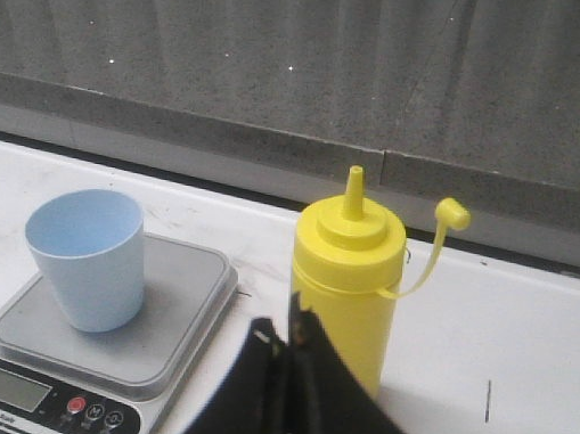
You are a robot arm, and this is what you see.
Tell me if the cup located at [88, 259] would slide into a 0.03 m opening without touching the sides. no
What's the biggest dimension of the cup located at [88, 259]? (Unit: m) 0.099 m
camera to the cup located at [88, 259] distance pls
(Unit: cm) 34.3 cm
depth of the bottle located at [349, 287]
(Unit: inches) 11.7 in
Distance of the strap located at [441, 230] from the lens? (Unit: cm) 24.1 cm
